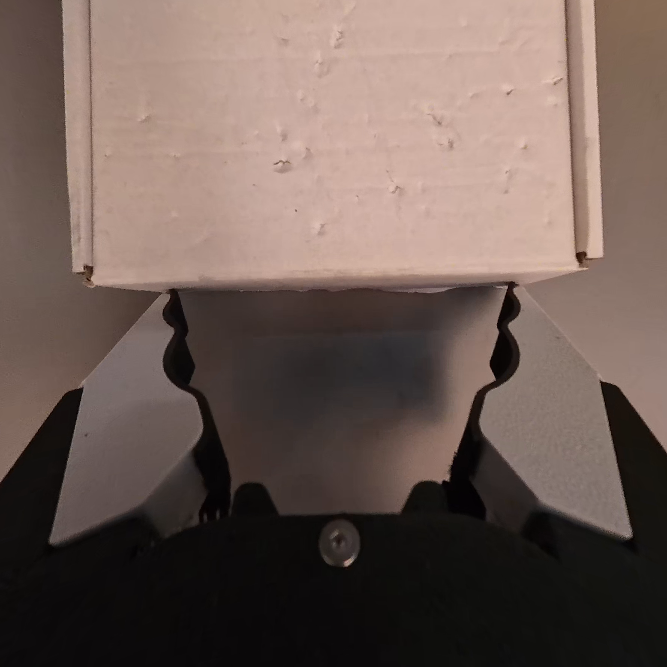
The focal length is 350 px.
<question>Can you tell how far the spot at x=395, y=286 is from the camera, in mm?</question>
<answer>It's 122 mm away.</answer>
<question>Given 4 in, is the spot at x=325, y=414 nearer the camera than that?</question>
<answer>No</answer>
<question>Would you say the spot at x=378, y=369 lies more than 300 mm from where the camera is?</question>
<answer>No</answer>
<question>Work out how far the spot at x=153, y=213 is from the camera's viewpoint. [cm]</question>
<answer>It's about 9.9 cm away.</answer>
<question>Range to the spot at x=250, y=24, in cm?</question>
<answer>I'd say 9.4 cm.</answer>
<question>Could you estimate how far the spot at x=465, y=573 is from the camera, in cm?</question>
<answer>The spot at x=465, y=573 sits about 5.0 cm away.</answer>
